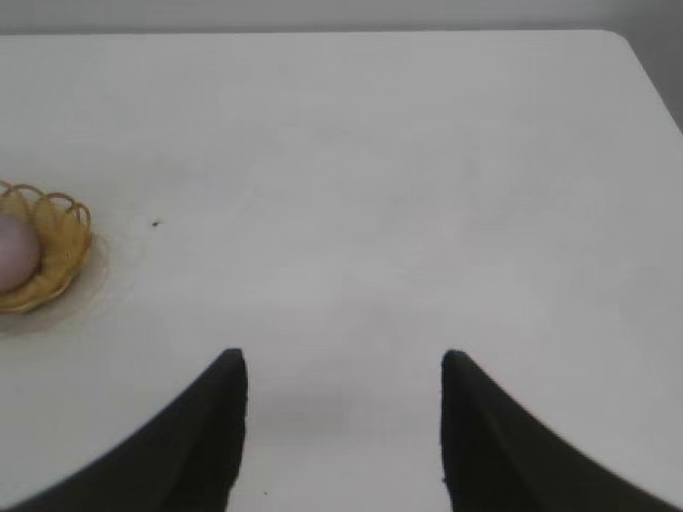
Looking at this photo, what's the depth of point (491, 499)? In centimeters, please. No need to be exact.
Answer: 9
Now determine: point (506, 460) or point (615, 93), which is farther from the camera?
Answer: point (615, 93)
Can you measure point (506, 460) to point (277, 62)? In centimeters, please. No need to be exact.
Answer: 57
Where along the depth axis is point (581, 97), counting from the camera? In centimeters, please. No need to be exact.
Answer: 53
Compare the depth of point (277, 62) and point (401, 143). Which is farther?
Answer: point (277, 62)
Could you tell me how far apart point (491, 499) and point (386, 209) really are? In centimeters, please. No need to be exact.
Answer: 37
